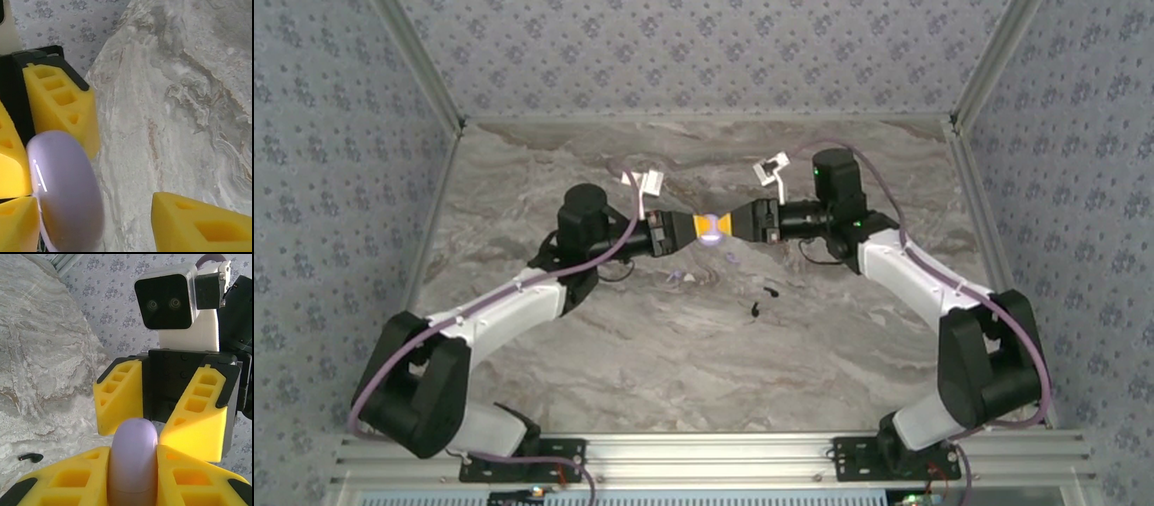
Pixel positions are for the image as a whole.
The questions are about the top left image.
distance left right from fingers to the case at (66,193), in cm? Just the number. Positive means right. -> -0.9
Determine the vertical component, in the gripper camera image, of the case at (66,193)'s offset from the gripper's pointing line. (Unit: cm) Just the number. Use signs: + is down. -> -0.9
What's the z-distance of the case at (66,193) from the camera, in cm? Just the number. -> 8.6
